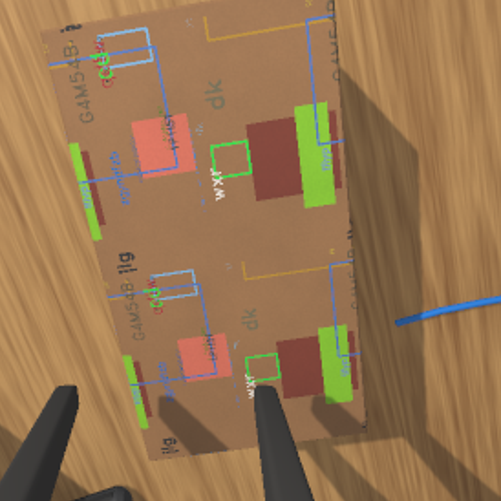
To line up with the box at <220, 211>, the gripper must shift right.
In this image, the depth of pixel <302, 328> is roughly 0.161 m.
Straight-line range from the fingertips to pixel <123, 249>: 0.046 m.
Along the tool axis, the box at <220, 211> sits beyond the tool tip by 0.031 m.
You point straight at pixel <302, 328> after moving 0.043 m to the right and 0.002 m up.
